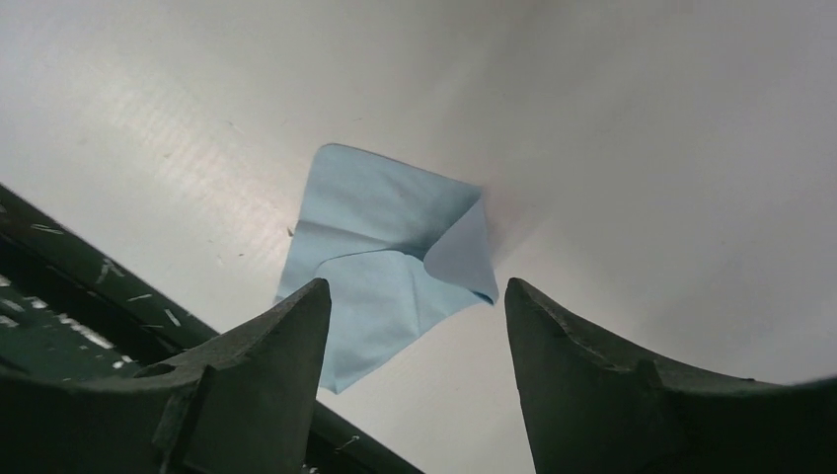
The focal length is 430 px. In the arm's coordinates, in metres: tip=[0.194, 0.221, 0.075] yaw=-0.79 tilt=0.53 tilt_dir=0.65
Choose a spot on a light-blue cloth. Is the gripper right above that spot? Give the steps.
Light-blue cloth: at (391, 237)
Going straight down, the gripper lands at: (407, 224)
Offset right in the image ≈ -0.009 m
Offset up in the image ≈ -0.006 m
Image right, in the arm's axes = (cos(yaw), sin(yaw)) = (cos(-0.79), sin(-0.79)) = (0.704, -0.710)
Image up, in the arm's axes = (-sin(yaw), cos(yaw)) = (0.710, 0.704)
Move = offset right × image right + offset up × image up = -0.009 × (0.704, -0.710) + (-0.006) × (0.710, 0.704) = (-0.011, 0.002) m
New position = tip + move = (0.194, 0.221) + (-0.011, 0.002) = (0.183, 0.223) m
Distance to move = √((-0.011)² + 0.002²) = 0.011 m
Lined up (within 0.02 m)? 0.011 < 0.02, so yes
